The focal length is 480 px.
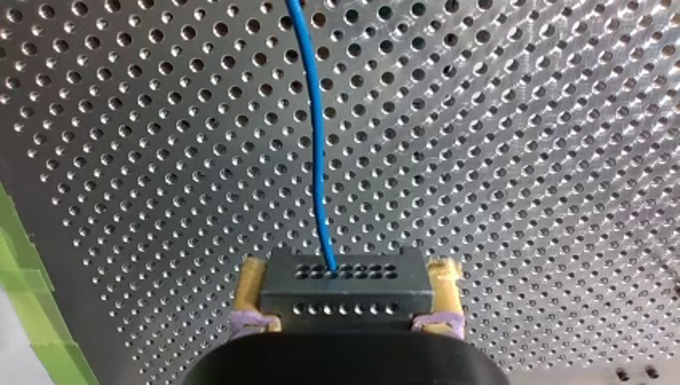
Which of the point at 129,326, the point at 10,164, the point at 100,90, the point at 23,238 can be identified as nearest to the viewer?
the point at 100,90

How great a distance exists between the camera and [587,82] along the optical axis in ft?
1.05

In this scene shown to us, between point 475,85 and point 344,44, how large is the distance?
0.299ft

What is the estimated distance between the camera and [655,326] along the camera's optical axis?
1.493 ft

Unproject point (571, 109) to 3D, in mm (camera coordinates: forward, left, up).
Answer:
(331, -157, 66)

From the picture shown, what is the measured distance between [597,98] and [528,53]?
0.202 ft

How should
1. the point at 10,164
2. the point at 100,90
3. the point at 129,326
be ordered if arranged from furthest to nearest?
the point at 129,326
the point at 10,164
the point at 100,90

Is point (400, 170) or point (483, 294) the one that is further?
point (483, 294)

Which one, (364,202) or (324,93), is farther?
(364,202)

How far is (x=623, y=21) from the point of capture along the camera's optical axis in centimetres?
29.9

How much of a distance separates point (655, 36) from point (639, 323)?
0.27m

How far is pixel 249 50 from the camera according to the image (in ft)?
0.99

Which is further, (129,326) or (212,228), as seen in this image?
(129,326)

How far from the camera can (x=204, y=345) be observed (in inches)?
18.04

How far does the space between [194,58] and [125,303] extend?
9.22 inches

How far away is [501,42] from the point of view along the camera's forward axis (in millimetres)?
304

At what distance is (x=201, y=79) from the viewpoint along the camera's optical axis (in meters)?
0.31

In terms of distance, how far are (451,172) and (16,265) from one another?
14.06 inches

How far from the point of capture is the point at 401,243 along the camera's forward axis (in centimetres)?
39.2

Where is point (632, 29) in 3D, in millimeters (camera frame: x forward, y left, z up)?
(302, -181, 110)

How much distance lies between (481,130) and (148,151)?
0.769 feet

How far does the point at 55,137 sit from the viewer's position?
13.13 inches

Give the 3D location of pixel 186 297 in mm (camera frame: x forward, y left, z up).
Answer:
(424, 136, -80)
